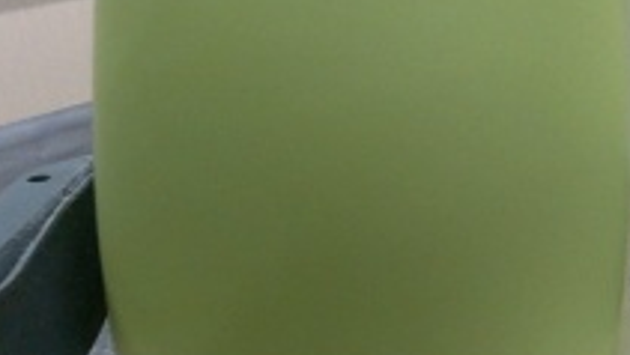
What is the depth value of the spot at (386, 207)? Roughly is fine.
The spot at (386, 207) sits about 6 cm away.
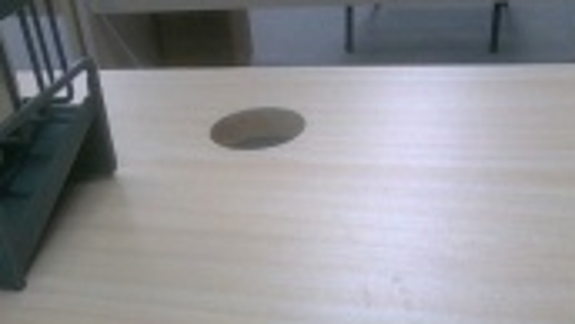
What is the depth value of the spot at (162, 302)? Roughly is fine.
The spot at (162, 302) sits about 26 cm away.
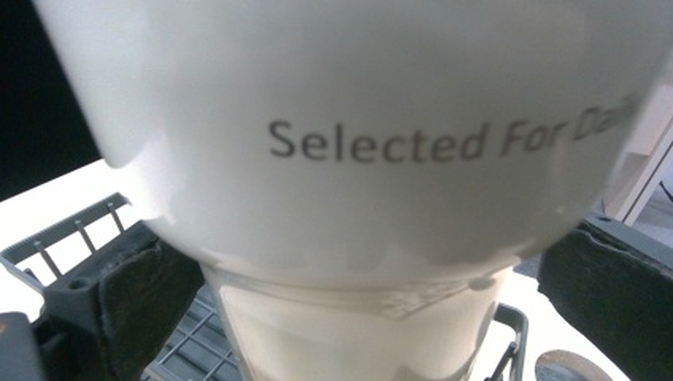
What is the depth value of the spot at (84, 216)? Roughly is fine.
The spot at (84, 216) sits about 19 cm away.
